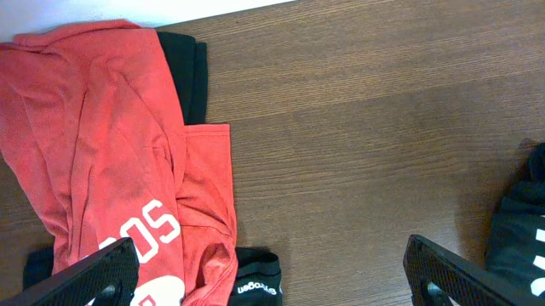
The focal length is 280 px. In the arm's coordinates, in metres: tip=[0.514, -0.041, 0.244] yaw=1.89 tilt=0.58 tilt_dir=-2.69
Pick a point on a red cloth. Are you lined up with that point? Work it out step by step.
Red cloth: at (123, 173)
Where the gripper would land: (290, 205)
Gap right in the picture: about -0.199 m
Gap up in the picture: about 0.036 m
Picture right, in the arm's axes = (cos(yaw), sin(yaw)) = (cos(1.89), sin(1.89)) = (-0.314, 0.949)
Picture up, in the arm's axes = (-sin(yaw), cos(yaw)) = (-0.949, -0.314)
Move = gap right * picture right + gap up * picture up = -0.199 * (-0.314, 0.949) + 0.036 * (-0.949, -0.314) = (0.028, -0.200) m
Target = tip + move = (0.514, -0.041) + (0.028, -0.200) = (0.542, -0.241) m
Length of the move = sqrt(0.028^2 + (-0.200)^2) = 0.202 m
Lined up (within 0.02 m)? 0.202 >= 0.02, so no
